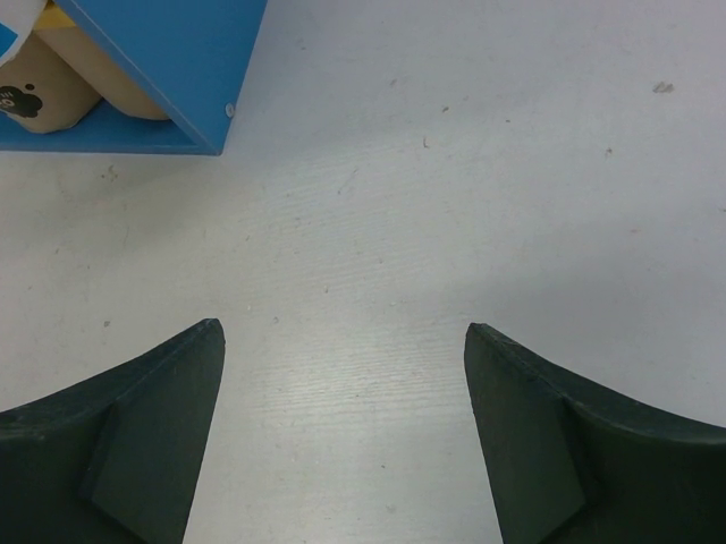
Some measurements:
How far into the scene is the spot at column 678, row 228, counting from the camera (centimeters)? Digits only.
27.2
How far into the scene is the spot at column 65, row 119, counting from the camera (centimeters)? Digits only.
39.3
How far into the scene is the spot at column 332, row 398, counting from the camera (centimeters)? Digits only.
29.0
How far into the scene is the spot at column 335, row 76, counting from the camera (centimeters)? Digits only.
36.7
How far into the scene is the spot at column 2, row 334, counting from the camera (centimeters)? Digits only.
36.8
How far into the scene is the spot at column 270, row 283, counting from the camera (centimeters)? Digits only.
32.4
What depth would a depth sensor at the camera report for the spot at column 41, row 129 (centimeters)? Digits only.
39.9
